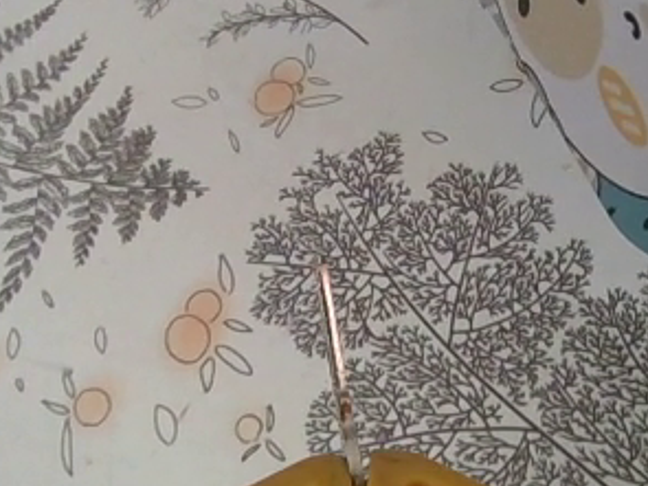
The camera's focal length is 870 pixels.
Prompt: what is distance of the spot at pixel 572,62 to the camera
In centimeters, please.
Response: Around 11.8 cm

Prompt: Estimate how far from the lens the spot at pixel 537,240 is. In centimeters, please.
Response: Around 17.1 cm

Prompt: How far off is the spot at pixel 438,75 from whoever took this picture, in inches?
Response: Around 7.6 in

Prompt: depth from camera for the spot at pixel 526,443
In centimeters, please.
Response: Around 15.6 cm

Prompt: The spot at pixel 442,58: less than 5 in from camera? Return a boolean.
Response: False

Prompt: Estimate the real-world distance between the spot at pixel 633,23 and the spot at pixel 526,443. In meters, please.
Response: Around 0.083 m

